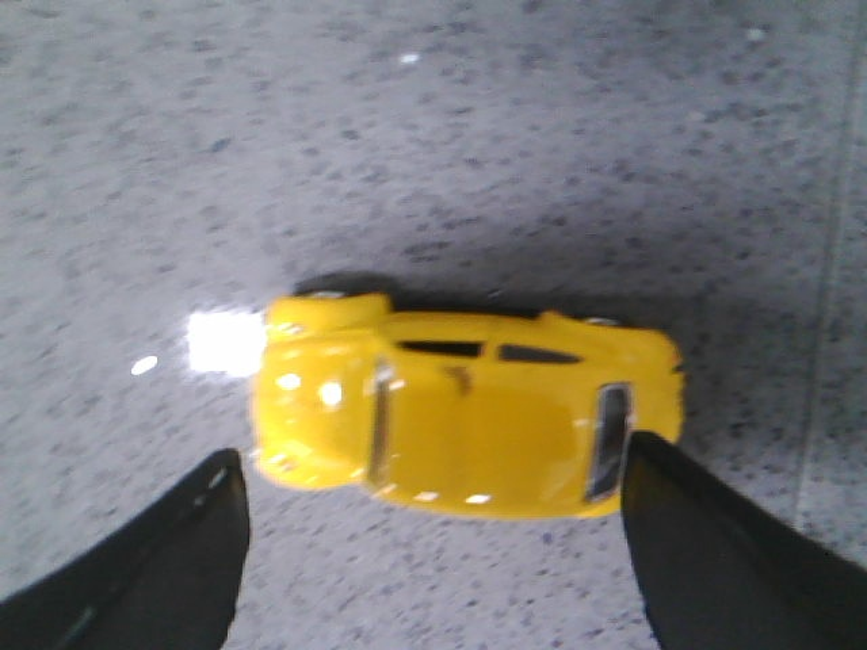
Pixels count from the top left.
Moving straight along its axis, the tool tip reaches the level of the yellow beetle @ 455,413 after 26 millimetres.
